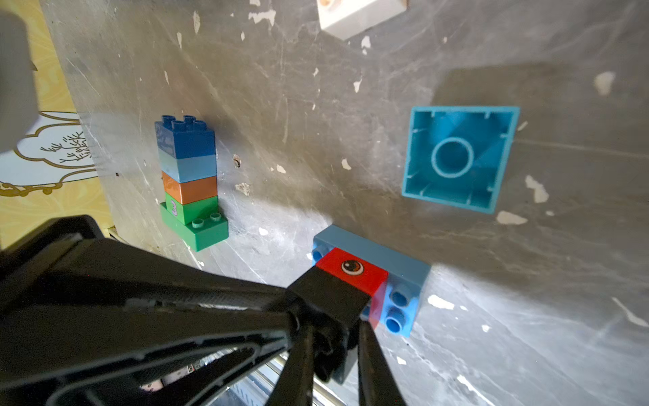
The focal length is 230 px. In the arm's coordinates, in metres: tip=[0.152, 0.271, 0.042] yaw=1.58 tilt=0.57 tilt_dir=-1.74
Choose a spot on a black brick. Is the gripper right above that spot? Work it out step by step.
Black brick: at (330, 299)
Spot straight below the gripper: (333, 334)
Gap right in the image ≈ -0.001 m
Gap up in the image ≈ 0.017 m
Image right, in the arm's axes = (cos(yaw), sin(yaw)) = (cos(1.58), sin(1.58)) = (-0.009, 1.000)
Image up, in the arm's axes = (-sin(yaw), cos(yaw)) = (-1.000, -0.009)
Move = gap right * image right + gap up * image up = -0.001 * (-0.009, 1.000) + 0.017 * (-1.000, -0.009) = (-0.017, -0.001) m
Target = tip + move = (0.152, 0.271) + (-0.017, -0.001) = (0.135, 0.270) m
Length of the move = sqrt((-0.017)^2 + (-0.001)^2) = 0.017 m
Lined up (within 0.02 m)? 0.017 < 0.02, so yes
